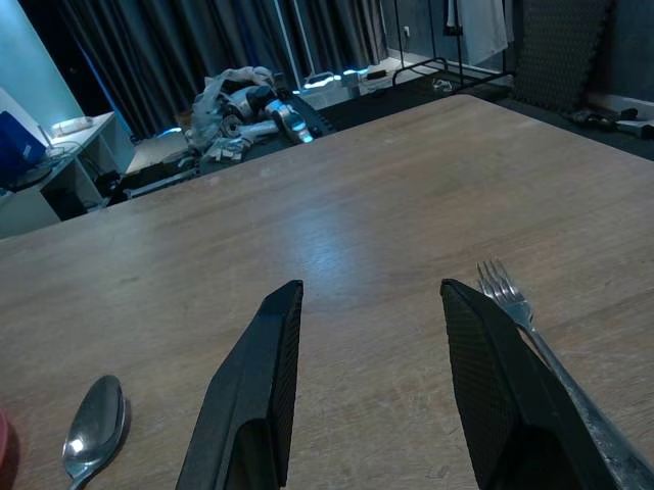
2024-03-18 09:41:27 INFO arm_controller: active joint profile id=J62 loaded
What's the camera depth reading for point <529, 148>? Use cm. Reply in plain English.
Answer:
Somewhere near 46.2 centimeters.
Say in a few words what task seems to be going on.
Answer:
Possibly picking up or arranging cutlery
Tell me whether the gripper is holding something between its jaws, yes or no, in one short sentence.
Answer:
No, there is nothing between the gripper's jaws.
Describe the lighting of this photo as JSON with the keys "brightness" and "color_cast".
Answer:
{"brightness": "dim", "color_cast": "bluish"}
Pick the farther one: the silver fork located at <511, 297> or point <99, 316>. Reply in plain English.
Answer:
point <99, 316>
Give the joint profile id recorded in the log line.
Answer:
J62
